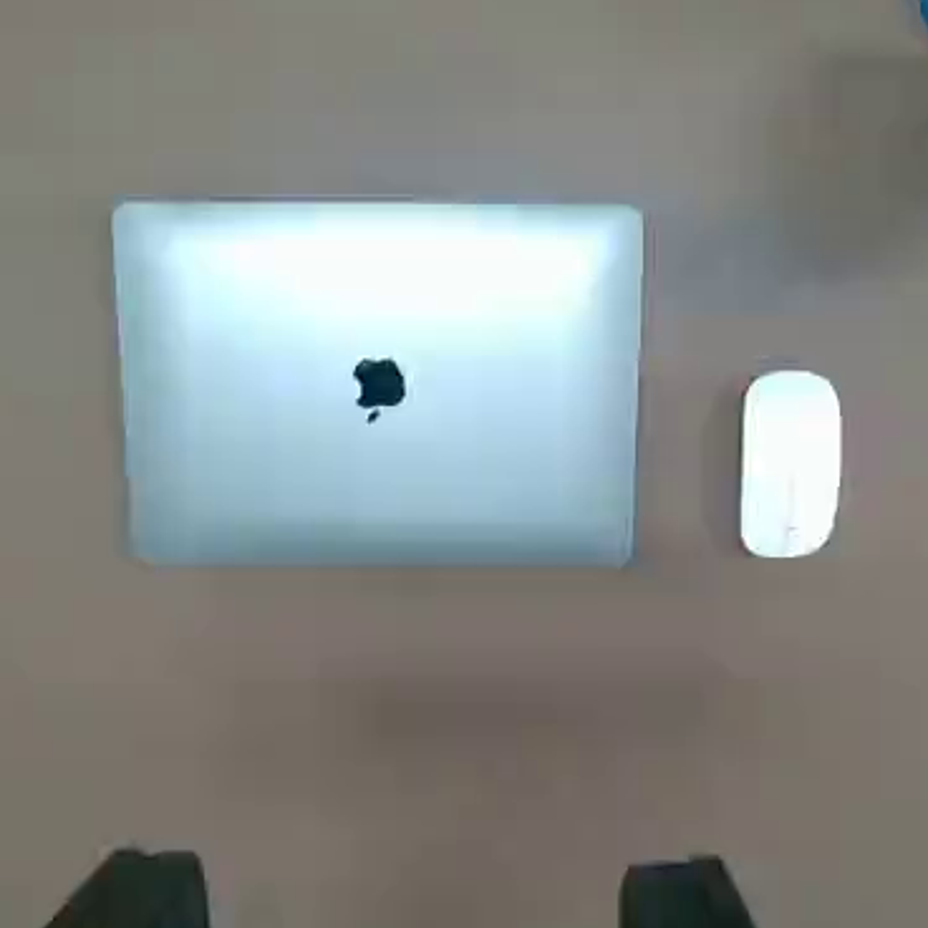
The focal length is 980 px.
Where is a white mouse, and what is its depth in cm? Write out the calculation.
Location: (793, 407)
Edges: (789, 556), (793, 372)
Size in pixels = √((793 - 789)² + (556 - 372)²) = 184 px
True size ≈ 11.0 cm
Depth = focal length · true size / size in pixels = 980 · 11.0 / 184 = 58.6 cm
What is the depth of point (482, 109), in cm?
55.0
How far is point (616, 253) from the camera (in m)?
0.562
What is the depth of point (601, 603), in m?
0.612
